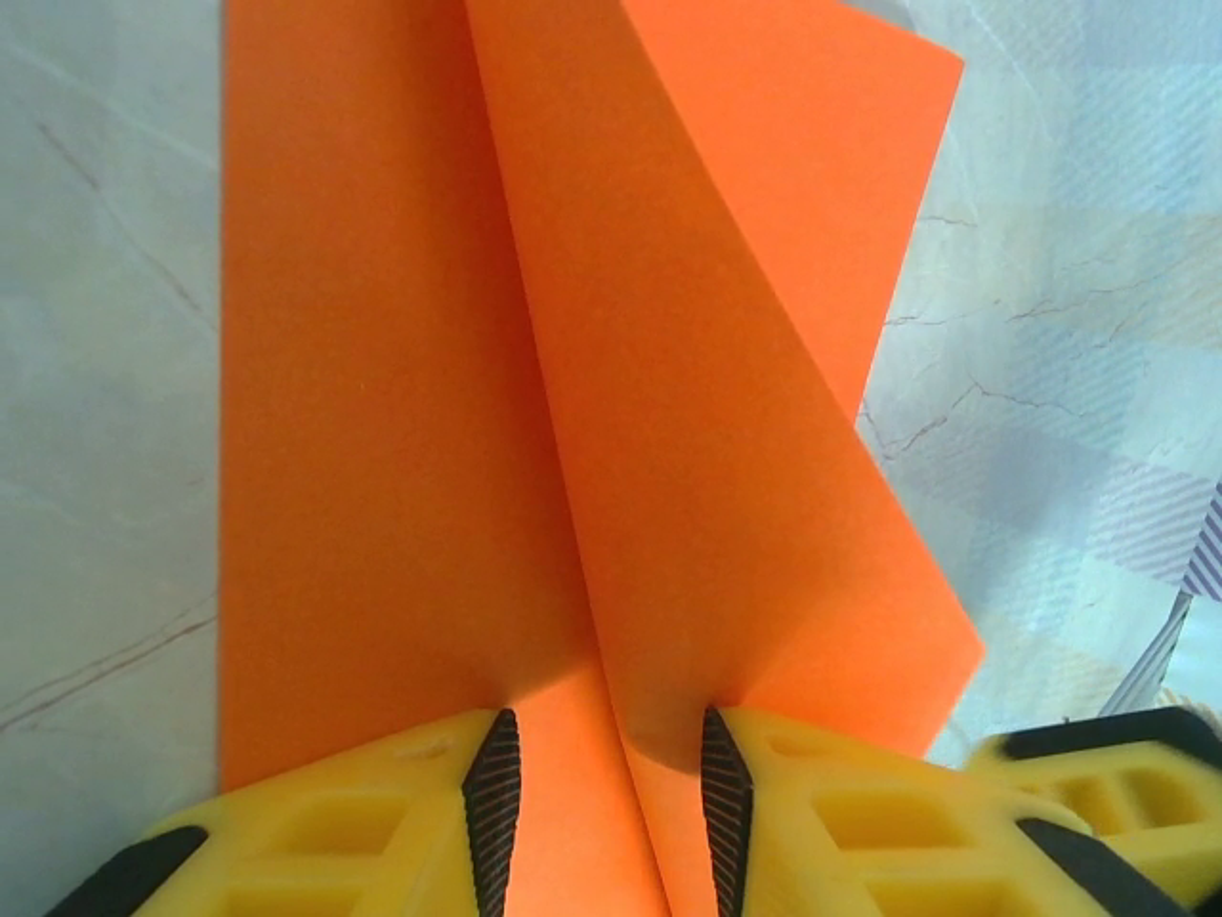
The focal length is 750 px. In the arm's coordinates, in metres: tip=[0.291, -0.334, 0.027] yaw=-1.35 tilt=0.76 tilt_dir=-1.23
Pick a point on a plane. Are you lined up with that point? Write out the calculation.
Plane: at (573, 381)
Spot straight below the gripper: (572, 719)
Offset right in the image ≈ 0.000 m
Offset up in the image ≈ 0.046 m
Image right, in the arm's axes = (cos(yaw), sin(yaw)) = (cos(-1.35), sin(-1.35)) = (0.219, -0.976)
Image up, in the arm's axes = (-sin(yaw), cos(yaw)) = (0.976, 0.219)
Move = offset right × image right + offset up × image up = 0.000 × (0.219, -0.976) + 0.046 × (0.976, 0.219) = (0.045, 0.010) m
Goal = tip + move = (0.291, -0.334) + (0.045, 0.010) = (0.336, -0.324) m
Length of the move = √(0.045² + 0.010²) = 0.046 m
Lined up (within 0.02 m)? 0.046 ≥ 0.02, so no
